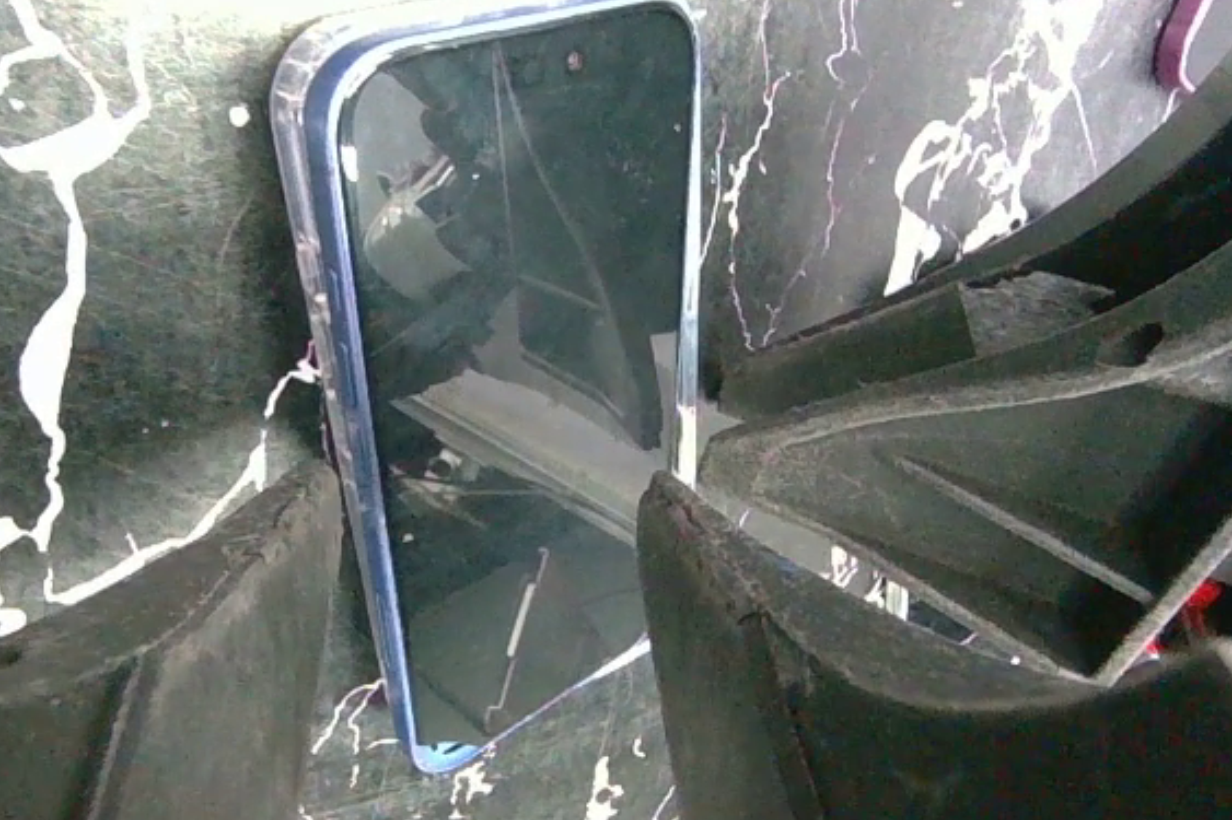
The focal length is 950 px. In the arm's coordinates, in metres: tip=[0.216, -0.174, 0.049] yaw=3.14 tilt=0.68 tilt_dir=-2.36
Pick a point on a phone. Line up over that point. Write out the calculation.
Phone: pixel (480, 112)
Going straight down, the gripper lands at: (439, 445)
Error right in the image ≈ 0.008 m
Error up in the image ≈ 0.055 m
Image right, in the arm's axes = (cos(yaw), sin(yaw)) = (cos(3.14), sin(3.14)) = (-1.000, 0.002)
Image up, in the arm's axes = (-sin(yaw), cos(yaw)) = (-0.002, -1.000)
Move = error right · image right + error up · image up = 0.008 · (-1.000, 0.002) + 0.055 · (-0.002, -1.000) = (-0.008, -0.055) m
Target = tip + move = (0.216, -0.174) + (-0.008, -0.055) = (0.208, -0.229) m
Distance to move = √((-0.008)² + (-0.055)²) = 0.056 m
Already lined up (within 0.02 m)? 0.056 ≥ 0.02, so no
